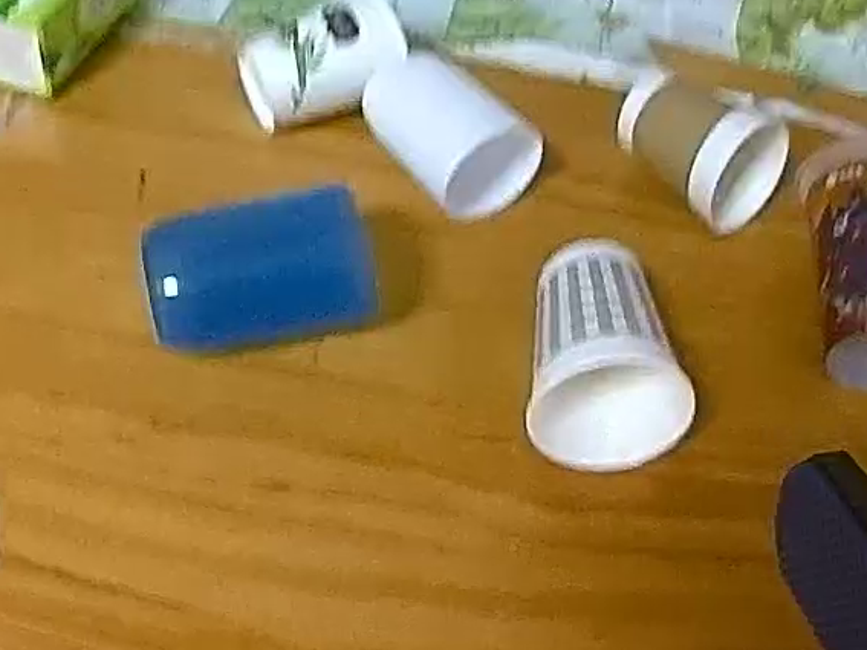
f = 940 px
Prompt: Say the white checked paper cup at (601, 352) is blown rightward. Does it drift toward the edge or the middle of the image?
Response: the edge

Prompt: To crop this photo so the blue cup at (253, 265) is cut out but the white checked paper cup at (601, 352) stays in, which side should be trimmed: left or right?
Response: left

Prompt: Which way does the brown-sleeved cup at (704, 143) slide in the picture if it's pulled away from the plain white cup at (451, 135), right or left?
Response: right

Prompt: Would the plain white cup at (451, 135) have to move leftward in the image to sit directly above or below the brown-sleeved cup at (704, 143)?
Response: no

